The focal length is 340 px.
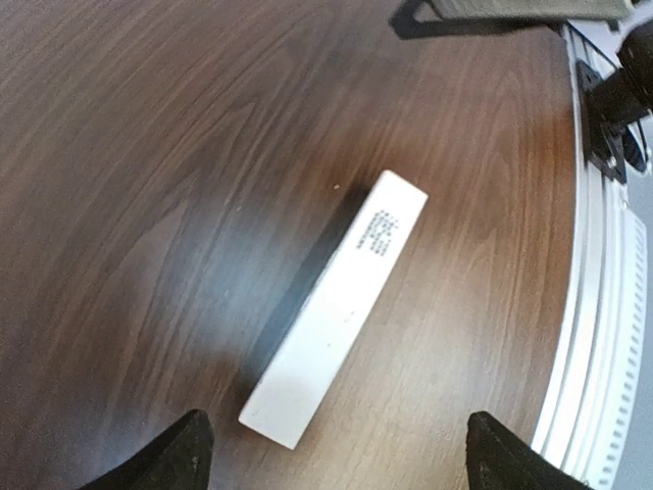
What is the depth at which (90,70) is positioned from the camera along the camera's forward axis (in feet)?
0.627

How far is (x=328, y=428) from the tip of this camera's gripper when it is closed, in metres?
0.083

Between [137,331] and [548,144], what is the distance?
356 mm

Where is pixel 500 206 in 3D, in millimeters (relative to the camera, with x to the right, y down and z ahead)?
(122, -36, 232)

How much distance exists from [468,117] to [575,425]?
10.25 inches

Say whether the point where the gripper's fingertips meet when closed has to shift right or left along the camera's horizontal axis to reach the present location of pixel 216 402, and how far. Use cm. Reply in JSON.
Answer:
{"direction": "left", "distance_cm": 6.2}

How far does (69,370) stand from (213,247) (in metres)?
0.110

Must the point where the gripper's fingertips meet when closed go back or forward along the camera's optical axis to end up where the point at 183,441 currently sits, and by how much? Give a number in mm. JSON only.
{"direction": "back", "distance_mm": 18}

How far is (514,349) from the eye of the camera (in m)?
0.203

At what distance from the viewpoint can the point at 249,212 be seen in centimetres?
18.9

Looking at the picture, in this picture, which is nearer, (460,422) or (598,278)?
(460,422)

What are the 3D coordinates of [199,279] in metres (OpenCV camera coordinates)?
(-0.072, 0.013, 0.174)

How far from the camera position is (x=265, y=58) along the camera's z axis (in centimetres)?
22.4

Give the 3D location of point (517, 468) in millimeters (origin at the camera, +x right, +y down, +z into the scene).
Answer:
(42, 48, 60)

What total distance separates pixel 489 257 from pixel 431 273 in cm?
4.9

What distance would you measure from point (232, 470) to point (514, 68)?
42.1 centimetres

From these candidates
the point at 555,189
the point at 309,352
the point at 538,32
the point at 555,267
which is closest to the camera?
the point at 309,352

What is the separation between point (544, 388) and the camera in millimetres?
201

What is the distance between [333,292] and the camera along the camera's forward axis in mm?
162

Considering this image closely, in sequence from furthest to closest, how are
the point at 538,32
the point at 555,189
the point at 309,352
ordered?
the point at 538,32
the point at 555,189
the point at 309,352

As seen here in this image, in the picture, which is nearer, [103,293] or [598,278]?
[103,293]

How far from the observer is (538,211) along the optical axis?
0.792ft

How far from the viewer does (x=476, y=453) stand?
0.270ft

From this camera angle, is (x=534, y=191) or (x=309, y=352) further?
(x=534, y=191)

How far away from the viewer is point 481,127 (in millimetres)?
251

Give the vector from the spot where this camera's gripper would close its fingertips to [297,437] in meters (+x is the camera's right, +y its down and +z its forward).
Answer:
(-0.018, 0.029, 0.047)

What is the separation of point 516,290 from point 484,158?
10.3cm
